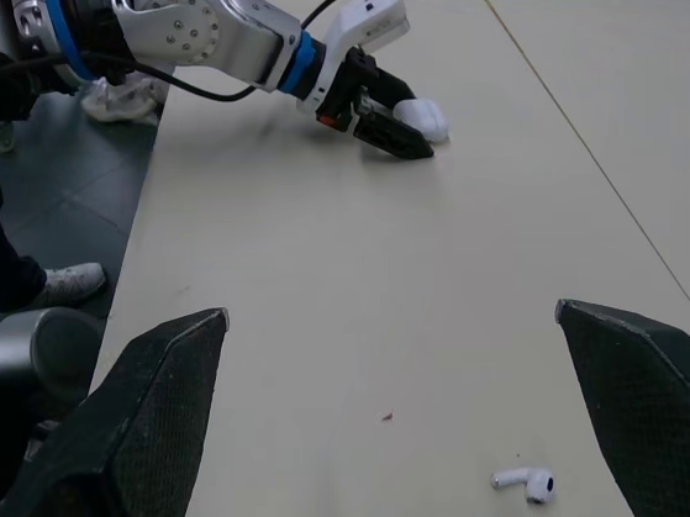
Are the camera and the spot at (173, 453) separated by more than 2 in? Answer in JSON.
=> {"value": true}
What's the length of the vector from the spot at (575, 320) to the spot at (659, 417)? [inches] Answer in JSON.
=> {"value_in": 1.2}
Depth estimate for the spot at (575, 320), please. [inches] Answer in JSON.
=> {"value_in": 3.8}
